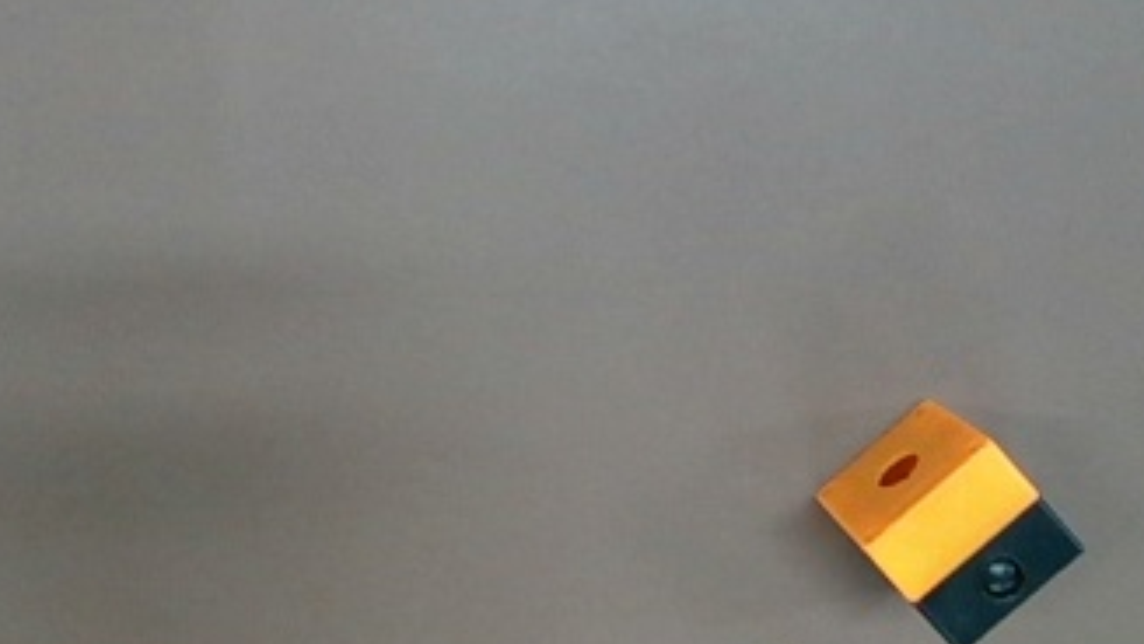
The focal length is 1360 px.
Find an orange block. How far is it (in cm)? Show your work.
Location: (928, 491)
Edges: (867, 551), (992, 438)
Apparent size = sqrt((992 - 867)**2 + (551 - 438)**2) = 169 px
Physical size ~ 7.1 cm
Distance = focal length * physical size / apparent size = 1360 * 7.1 / 169 = 57.1 cm
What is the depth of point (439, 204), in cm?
63.1
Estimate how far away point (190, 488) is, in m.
0.645
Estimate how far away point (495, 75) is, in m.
0.625
